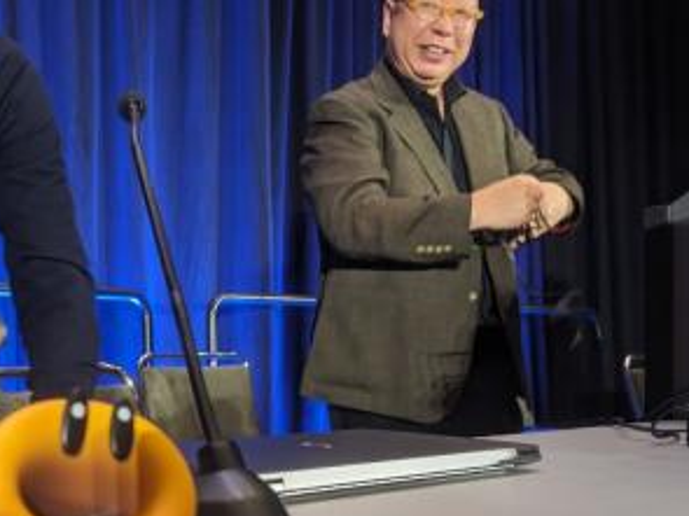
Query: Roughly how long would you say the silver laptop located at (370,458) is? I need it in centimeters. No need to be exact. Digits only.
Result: 38
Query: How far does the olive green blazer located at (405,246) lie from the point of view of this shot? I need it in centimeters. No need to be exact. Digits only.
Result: 249
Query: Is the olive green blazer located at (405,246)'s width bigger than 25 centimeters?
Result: Yes.
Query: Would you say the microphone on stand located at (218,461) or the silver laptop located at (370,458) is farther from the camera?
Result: silver laptop
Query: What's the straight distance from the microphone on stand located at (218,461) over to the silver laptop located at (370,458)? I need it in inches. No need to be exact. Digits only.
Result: 13
